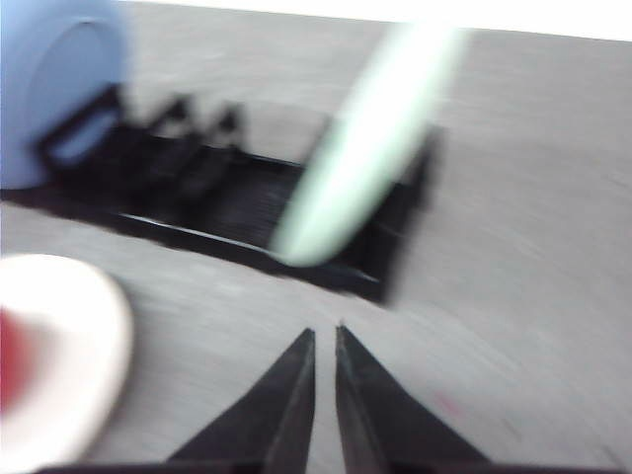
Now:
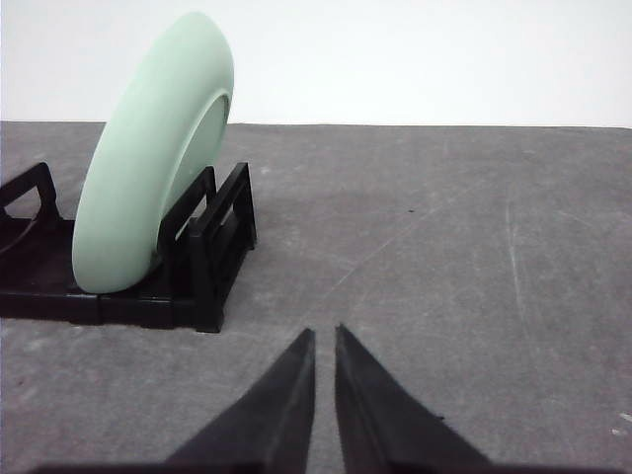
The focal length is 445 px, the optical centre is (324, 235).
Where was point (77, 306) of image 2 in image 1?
[270, 262]
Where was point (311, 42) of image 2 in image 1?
out of view
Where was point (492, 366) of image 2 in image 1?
out of view
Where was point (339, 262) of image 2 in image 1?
[523, 244]
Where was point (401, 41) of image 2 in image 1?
out of view
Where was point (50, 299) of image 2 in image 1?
[248, 252]
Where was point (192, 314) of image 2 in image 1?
[371, 291]
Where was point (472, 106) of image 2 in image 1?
out of view
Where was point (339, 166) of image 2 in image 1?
[532, 100]
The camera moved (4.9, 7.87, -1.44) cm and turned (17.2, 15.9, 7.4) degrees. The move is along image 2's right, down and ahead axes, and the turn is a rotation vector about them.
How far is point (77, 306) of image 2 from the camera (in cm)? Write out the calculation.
Match in image 1: (270, 262)
Lens distortion: small
Corrected for the turn = (270, 262) rotated by (-17.2, -15.9, -7.4) degrees = (141, 428)
Shift in y = 428 - 306 = 122 px
Pixels from centre = 428 - 235 = 193 px
Depth = (focal length * move down - pixels from centre * move ahead) / shift = (445 * 7.87 - 193 * (-1.44)) / 122 = (3502.15 - (-277.92)) / 122 = 3780.07 / 122 = 31.0 cm
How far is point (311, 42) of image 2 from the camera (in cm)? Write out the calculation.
Match in image 1: out of view, so can't triangulate
Depth ≈ 64.7 cm
